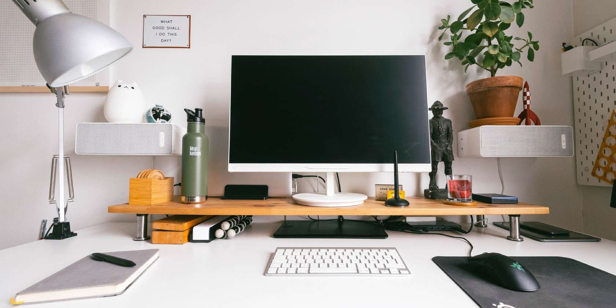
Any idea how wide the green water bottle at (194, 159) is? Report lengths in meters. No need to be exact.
about 0.07m
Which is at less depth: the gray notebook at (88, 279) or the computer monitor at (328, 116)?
the gray notebook
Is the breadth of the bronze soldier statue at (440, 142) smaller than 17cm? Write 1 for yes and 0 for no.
1
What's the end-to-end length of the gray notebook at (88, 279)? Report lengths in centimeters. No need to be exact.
about 26cm
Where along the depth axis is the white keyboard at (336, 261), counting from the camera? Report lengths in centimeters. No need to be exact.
about 61cm
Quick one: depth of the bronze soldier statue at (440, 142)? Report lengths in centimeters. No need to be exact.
about 94cm
